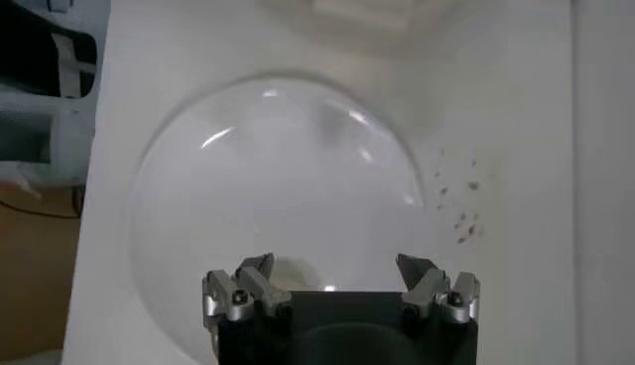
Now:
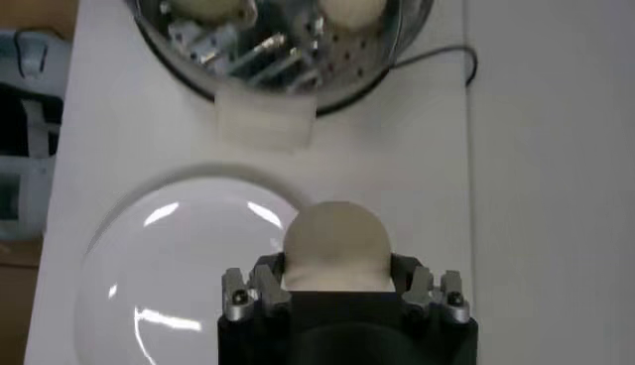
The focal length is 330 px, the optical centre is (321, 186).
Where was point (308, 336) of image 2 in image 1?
on the gripper
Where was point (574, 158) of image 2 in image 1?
out of view
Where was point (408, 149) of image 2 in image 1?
[505, 66]
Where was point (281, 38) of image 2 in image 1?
out of view
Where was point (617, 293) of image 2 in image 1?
out of view
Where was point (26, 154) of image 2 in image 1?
[57, 94]
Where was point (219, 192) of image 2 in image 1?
[293, 99]
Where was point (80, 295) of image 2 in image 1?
[135, 208]
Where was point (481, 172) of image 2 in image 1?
[595, 93]
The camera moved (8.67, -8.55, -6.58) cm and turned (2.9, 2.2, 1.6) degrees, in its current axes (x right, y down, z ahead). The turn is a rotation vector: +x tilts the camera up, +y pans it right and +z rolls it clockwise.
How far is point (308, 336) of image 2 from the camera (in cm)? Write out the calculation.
Match in image 1: it moves with the camera, so can't triangulate
Depth by eye ≈ 13.2 cm
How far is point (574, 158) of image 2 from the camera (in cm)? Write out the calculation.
Match in image 1: out of view, so can't triangulate
Depth by eye ≈ 35.6 cm
